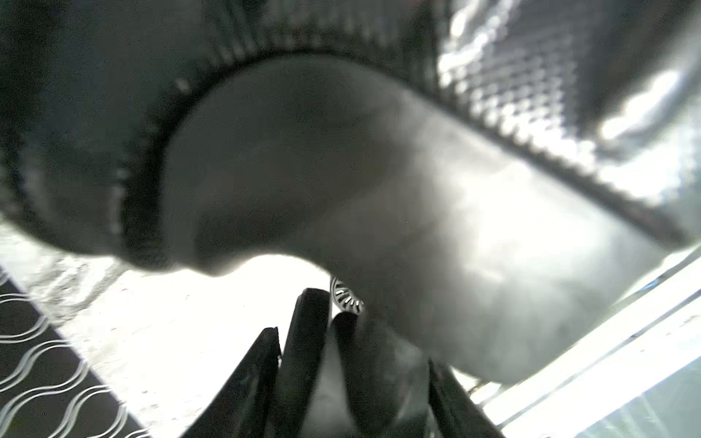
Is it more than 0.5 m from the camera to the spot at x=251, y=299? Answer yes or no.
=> No.
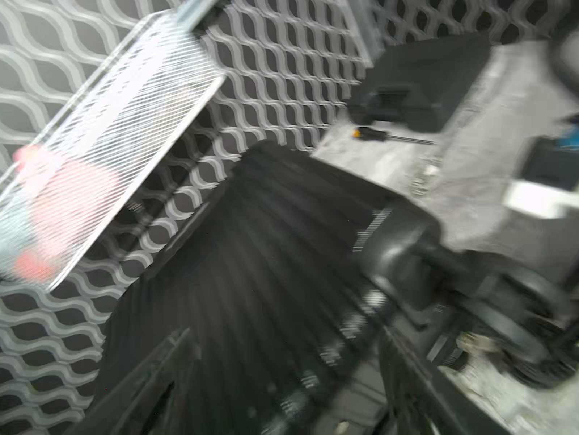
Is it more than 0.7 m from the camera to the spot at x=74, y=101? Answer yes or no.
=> No.
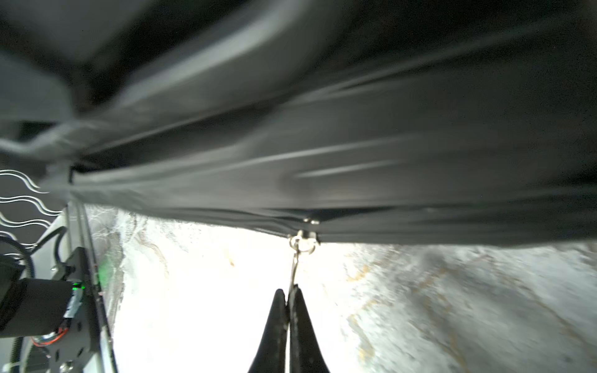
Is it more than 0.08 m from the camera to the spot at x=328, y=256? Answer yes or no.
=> Yes.
